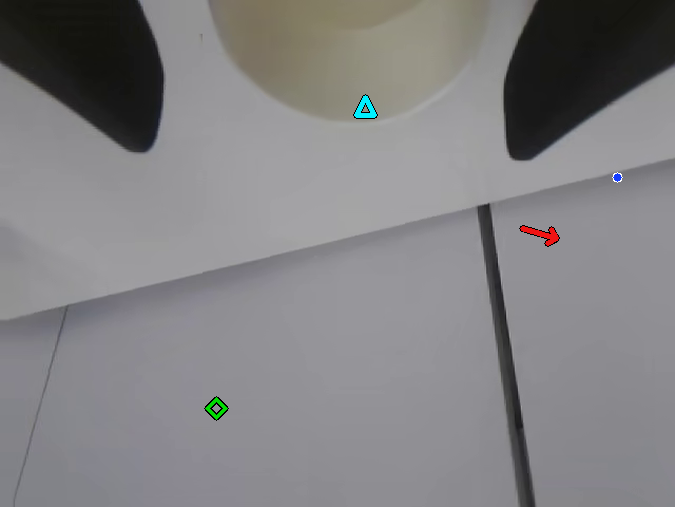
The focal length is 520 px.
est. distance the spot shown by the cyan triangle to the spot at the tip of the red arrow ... 19.8 cm.
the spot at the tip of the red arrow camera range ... 31.5 cm.
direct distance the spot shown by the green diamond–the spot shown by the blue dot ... 30.3 cm.
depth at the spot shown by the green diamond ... 36.9 cm.
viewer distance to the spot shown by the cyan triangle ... 16.4 cm.
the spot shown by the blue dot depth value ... 31.9 cm.
